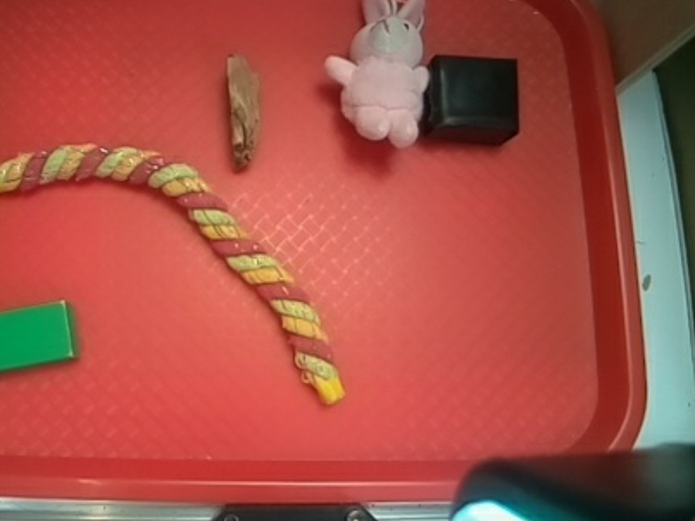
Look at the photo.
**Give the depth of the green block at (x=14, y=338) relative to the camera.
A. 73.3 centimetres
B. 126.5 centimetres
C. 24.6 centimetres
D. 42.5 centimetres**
C.

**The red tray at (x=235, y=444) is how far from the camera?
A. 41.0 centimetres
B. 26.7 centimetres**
B.

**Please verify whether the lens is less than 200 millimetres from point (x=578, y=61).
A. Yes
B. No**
B.

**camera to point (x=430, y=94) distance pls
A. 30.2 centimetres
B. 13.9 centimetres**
A.

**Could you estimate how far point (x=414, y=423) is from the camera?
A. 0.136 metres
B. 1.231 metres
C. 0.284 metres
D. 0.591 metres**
C.

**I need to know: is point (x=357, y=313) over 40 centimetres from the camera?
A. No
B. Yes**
A.

